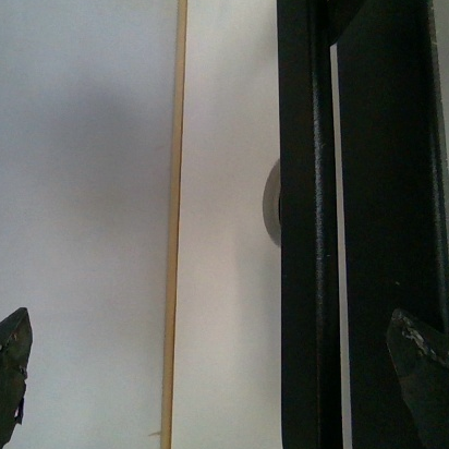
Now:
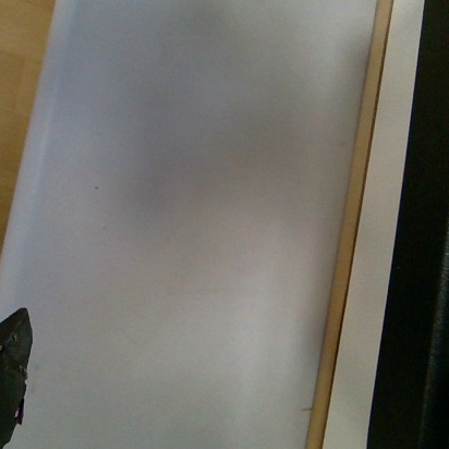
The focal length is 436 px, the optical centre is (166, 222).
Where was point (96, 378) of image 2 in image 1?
out of view
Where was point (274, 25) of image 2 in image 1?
[63, 37]
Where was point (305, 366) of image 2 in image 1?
[147, 386]
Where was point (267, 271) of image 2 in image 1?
[87, 291]
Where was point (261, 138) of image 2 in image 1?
[61, 152]
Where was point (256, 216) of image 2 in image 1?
[66, 233]
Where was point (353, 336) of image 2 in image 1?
[183, 345]
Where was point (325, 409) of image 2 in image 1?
[171, 429]
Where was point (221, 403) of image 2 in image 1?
[49, 445]
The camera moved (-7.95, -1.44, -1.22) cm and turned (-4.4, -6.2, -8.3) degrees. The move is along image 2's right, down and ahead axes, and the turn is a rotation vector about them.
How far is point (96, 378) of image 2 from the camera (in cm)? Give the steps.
Same point in image 1: out of view, so can't triangulate
Depth ≈ 21.9 cm
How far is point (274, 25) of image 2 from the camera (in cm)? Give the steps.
Same point in image 1: (63, 37)
Lens distortion: small
Without the rotation = (63, 37) rotated by (4.4, 6.2, 8.3) degrees = (139, -10)
Disparity in x = 139 - 274 = -135 px
Pixels from centre = 139 - 166 = -27 px
Depth = (focal length × move right - pixels from centre × move ahead) / disparity = (436 × (-7.95) - (-27) × (-1.22)) / (-135) = (-3466.2 - 32.94) / (-135) = -3499.14 / (-135) = 25.9 cm
